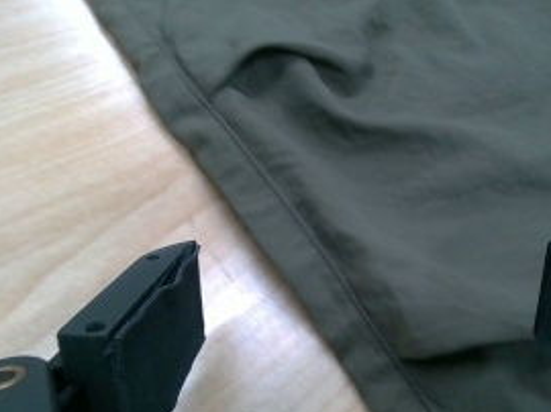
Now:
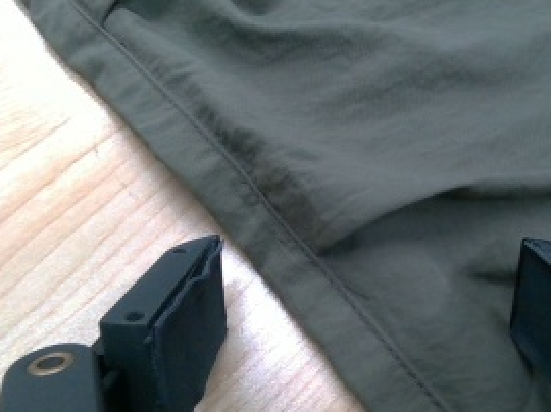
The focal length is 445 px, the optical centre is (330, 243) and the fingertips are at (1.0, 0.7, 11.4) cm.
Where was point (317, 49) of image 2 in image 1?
[404, 145]
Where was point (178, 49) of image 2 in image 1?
[280, 136]
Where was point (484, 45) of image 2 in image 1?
out of view
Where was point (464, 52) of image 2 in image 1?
[540, 162]
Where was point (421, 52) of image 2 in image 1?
[502, 159]
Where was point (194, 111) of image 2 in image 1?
[294, 202]
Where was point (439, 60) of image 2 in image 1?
[517, 168]
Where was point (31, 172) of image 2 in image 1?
[132, 236]
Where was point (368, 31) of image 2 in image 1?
[453, 134]
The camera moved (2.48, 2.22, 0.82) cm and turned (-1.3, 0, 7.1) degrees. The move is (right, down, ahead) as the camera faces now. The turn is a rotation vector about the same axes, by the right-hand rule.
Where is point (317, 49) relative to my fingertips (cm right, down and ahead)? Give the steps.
Match in image 1: (404, 145)
Lens distortion: small
Without the rotation = (404, 145) rotated by (1.3, 0, -7.1) degrees = (391, 126)
Disparity in y = 126 − 49 = 77 px
Pixels from centre = 126 − 243 = -117 px
Depth = (focal length × move down − pixels from centre × move ahead) ÷ disparity = (445 × 2.22 − (-117) × 0.82) ÷ 77 = (987.9 − (-95.94)) ÷ 77 = 1083.84 ÷ 77 = 14.1 cm
Right of the camera = (x − centre x) × depth ÷ focal length = (317 − 330) × 14.1 ÷ 445 = -0.4 cm
Down from the camera = (y − centre y) × depth ÷ focal length = (49 − 243) × 14.1 ÷ 445 = -6.1 cm
From the fingertips = (right, down, depth) − fingertips = (-0.4, -6.1, 14.1) − (1.0, 0.7, 11.4) = (-1.4, -6.8, 2.7) cm
Between the fingers? no
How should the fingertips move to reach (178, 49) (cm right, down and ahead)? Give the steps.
Match in image 1: (280, 136)
Lens distortion: small
Without the rotation = (280, 136) rotated by (1.3, 0, -7.1) degrees = (266, 132)
Disparity in x = 266 − 178 = 88 px
Pixels from centre = 266 − 330 = -64 px
Depth = (focal length × move right − pixels from centre × move ahead) ÷ disparity = (445 × 2.48 − (-64) × 0.82) ÷ 88 = (1103.6 − (-52.48)) ÷ 88 = 1156.08 ÷ 88 = 13.1 cm
Right of the camera = (x − centre x) × depth ÷ focal length = (178 − 330) × 13.1 ÷ 445 = -4.5 cm
Down from the camera = (y − centre y) × depth ÷ focal length = (49 − 243) × 13.1 ÷ 445 = -5.7 cm
From the fingertips = (right, down, depth) − fingertips = (-4.5, -5.7, 13.1) − (1.0, 0.7, 11.4) = (-5.5, -6.4, 1.7) cm
Between the fingers? no
